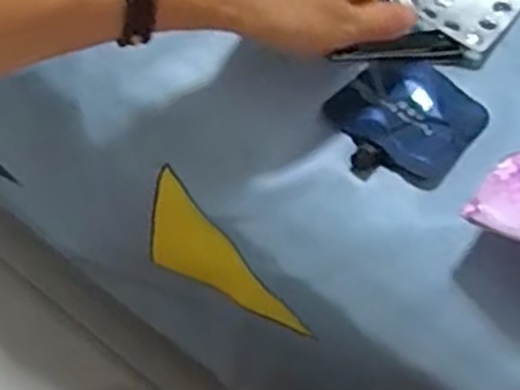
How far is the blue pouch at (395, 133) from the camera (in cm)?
42.5
